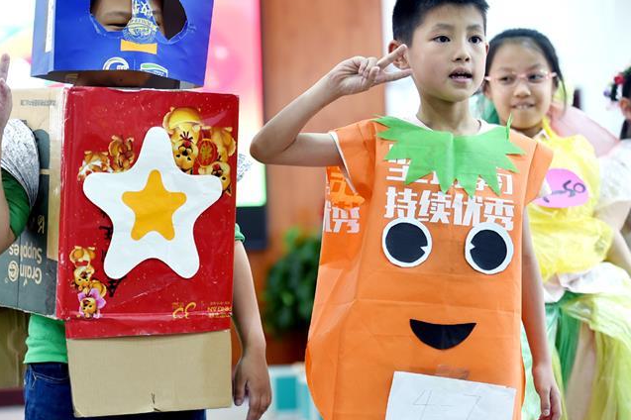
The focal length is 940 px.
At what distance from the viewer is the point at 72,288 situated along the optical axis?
1.27 meters

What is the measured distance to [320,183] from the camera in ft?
17.9

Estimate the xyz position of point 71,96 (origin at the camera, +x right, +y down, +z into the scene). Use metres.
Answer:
(-0.33, -0.15, 1.25)

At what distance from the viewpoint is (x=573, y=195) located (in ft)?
7.63

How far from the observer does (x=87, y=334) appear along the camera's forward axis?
1.28 m

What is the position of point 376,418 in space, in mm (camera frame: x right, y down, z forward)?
(101, 343, 1562)

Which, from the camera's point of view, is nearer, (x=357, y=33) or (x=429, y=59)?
(x=429, y=59)

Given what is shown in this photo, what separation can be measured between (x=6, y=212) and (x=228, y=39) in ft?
13.4

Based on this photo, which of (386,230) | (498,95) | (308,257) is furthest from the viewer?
(308,257)

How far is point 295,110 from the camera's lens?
149 centimetres

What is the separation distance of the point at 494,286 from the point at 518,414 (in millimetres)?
233

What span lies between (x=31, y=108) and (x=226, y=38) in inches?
156

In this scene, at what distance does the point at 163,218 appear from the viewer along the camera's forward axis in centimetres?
133

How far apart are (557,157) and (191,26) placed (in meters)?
1.26

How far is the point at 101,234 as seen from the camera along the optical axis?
1289mm

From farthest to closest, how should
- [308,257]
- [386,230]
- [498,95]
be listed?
[308,257] → [498,95] → [386,230]

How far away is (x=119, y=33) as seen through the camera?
1.37 m

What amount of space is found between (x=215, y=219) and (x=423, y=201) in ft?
1.25

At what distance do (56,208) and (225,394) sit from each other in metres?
0.36

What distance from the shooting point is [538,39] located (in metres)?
2.35

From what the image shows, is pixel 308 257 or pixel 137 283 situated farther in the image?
pixel 308 257

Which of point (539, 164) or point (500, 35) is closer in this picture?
point (539, 164)

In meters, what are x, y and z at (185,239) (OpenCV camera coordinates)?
(-0.19, 0.04, 1.34)
